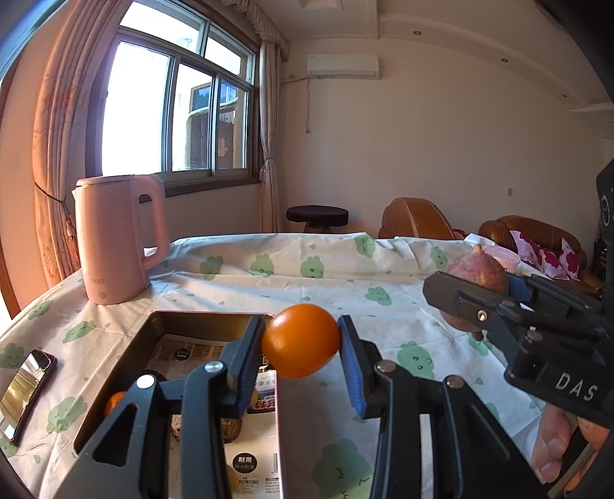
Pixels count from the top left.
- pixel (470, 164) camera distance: 76 in
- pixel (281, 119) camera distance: 90 in
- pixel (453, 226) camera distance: 87 in
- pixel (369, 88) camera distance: 77 in
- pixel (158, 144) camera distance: 45 in
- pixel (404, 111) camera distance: 77 in
